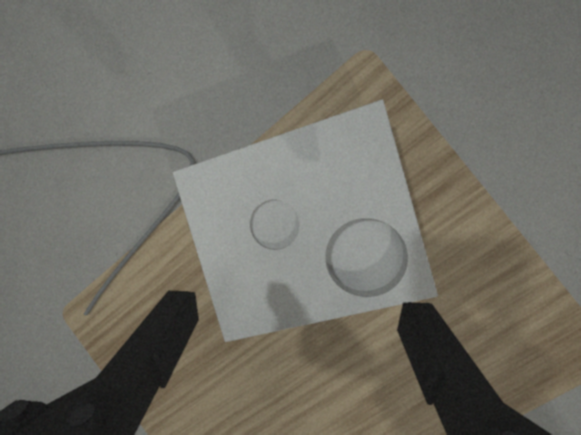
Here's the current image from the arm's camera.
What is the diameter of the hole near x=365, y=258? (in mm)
46 millimetres
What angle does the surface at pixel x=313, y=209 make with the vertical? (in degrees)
90°
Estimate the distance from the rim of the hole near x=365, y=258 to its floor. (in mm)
11 millimetres
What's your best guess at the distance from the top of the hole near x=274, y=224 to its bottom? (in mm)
3 millimetres
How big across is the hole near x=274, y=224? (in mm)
31 millimetres
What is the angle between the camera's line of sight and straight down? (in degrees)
10°
